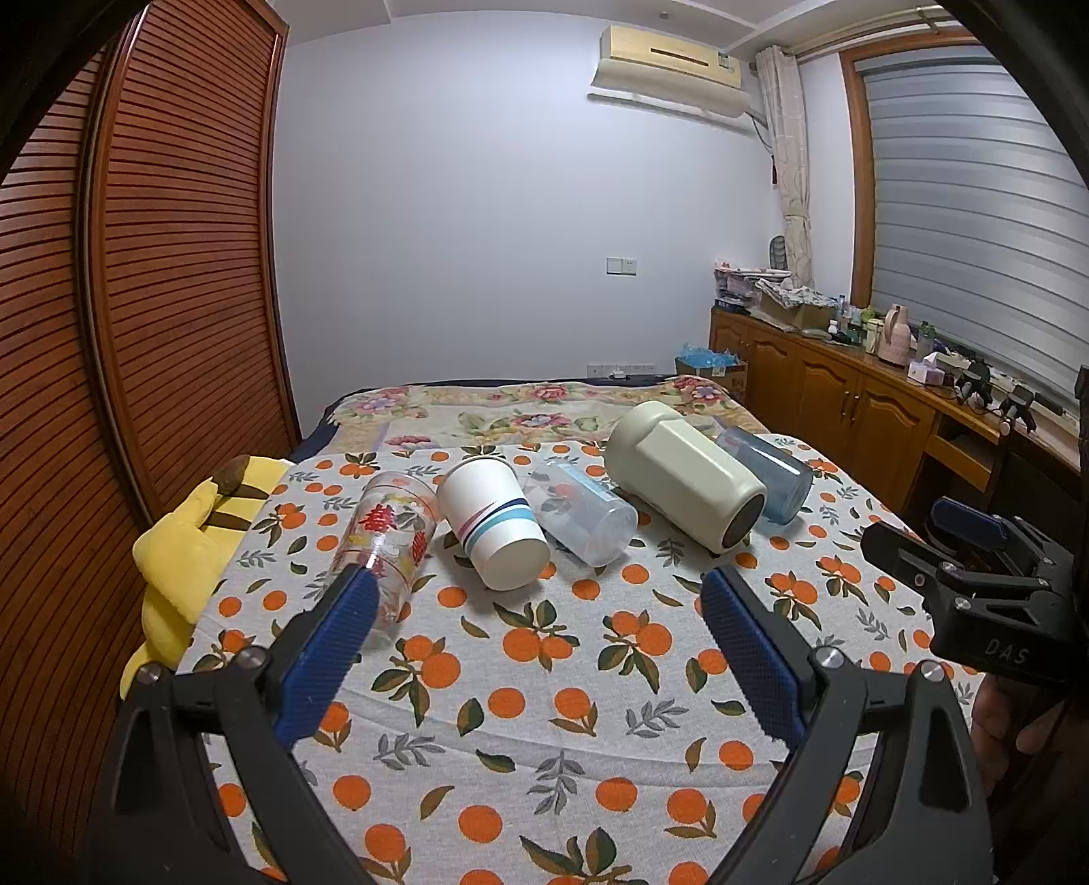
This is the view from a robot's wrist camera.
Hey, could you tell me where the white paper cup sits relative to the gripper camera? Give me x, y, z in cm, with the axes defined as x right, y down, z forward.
(-4.2, 3.3, 29.1)

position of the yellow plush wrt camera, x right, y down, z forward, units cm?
(-46.9, 6.7, 50.6)

